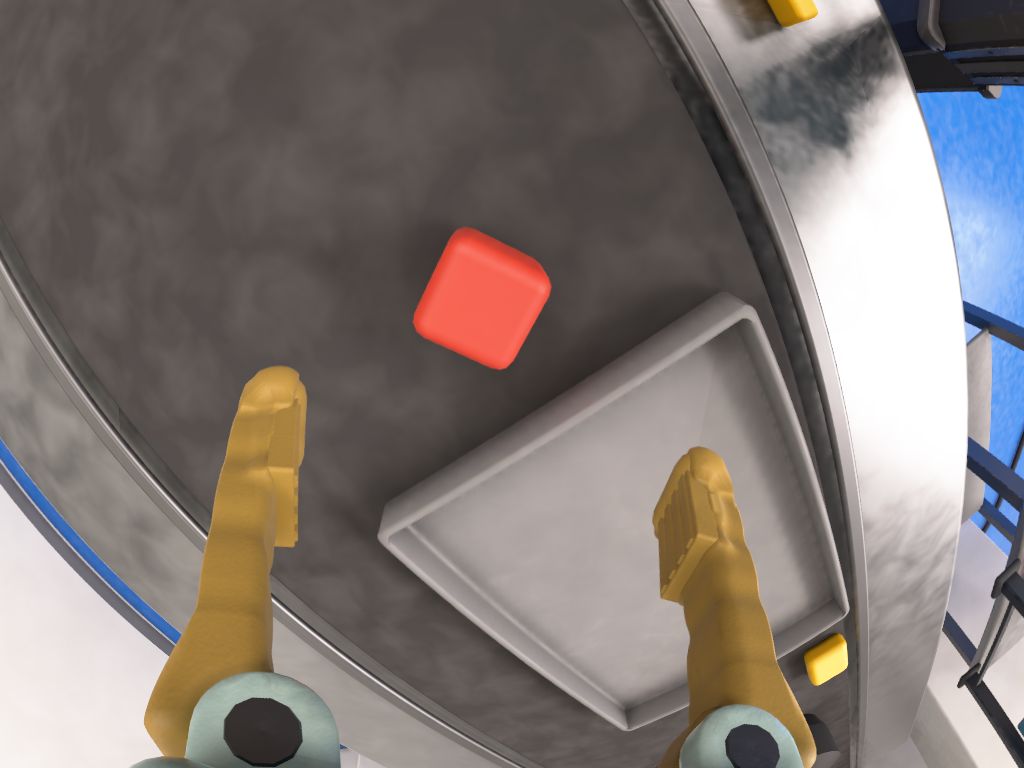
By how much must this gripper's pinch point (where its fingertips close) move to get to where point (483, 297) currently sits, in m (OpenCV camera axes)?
(-0.009, -0.063, 0.116)

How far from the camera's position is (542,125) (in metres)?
0.270

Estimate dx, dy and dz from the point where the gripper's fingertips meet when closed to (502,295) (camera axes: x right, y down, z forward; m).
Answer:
(0.000, -0.064, 0.117)

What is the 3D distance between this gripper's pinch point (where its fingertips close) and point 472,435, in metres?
0.219

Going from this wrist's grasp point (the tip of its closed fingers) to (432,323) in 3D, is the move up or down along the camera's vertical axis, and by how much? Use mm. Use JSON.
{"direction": "up", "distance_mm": 50}

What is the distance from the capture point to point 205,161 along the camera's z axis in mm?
260

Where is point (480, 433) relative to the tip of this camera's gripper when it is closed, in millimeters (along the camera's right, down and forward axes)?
(-17, 16, 217)

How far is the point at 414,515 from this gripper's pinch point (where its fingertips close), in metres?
0.216

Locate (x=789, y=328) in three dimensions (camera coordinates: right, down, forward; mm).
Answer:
(215, -43, 345)

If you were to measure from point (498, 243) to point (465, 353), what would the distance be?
66 mm

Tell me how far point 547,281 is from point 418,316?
69 mm

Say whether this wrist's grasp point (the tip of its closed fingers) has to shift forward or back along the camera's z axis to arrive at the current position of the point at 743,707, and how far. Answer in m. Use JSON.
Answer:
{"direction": "back", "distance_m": 0.075}

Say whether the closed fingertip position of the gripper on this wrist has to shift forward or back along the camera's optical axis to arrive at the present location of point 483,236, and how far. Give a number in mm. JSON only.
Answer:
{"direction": "forward", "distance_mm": 138}

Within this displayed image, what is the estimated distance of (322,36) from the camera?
0.775 feet

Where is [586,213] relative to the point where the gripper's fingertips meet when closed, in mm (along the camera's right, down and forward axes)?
(51, -124, 159)

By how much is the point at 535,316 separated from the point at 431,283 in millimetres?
57

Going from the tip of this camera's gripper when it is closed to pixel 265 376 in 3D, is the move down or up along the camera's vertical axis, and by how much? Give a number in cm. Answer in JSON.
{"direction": "up", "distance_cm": 2.1}

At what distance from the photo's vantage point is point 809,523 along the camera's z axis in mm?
404

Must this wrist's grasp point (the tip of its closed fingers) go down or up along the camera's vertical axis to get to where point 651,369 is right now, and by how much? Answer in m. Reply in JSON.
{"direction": "up", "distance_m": 0.028}

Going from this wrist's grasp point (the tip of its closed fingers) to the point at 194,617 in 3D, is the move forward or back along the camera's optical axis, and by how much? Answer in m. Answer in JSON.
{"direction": "back", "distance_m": 0.080}
